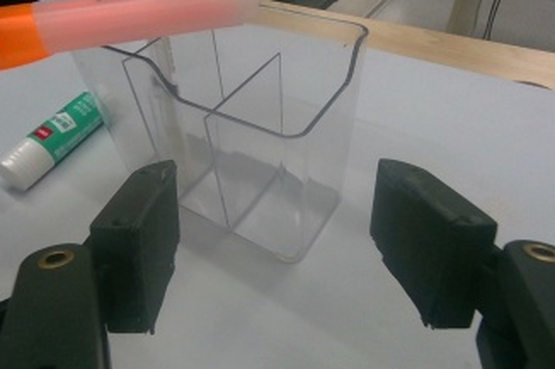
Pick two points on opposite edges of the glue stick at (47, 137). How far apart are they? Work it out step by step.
Physical size ≈ 2.6 cm
Edges: (38, 126), (64, 157)
Size in the image = √((64 - 38)² + (157 - 126)²) = 40 px
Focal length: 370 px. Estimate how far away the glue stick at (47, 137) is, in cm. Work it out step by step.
Depth = focal length · physical size / size in the image = 370 · 2.6 / 40 = 24.1 cm
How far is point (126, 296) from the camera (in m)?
0.069
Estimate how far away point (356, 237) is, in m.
0.203
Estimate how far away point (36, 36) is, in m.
0.119
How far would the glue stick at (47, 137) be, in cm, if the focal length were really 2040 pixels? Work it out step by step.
Depth = focal length · physical size / size in the image = 2040 · 2.6 / 40 = 132.6 cm
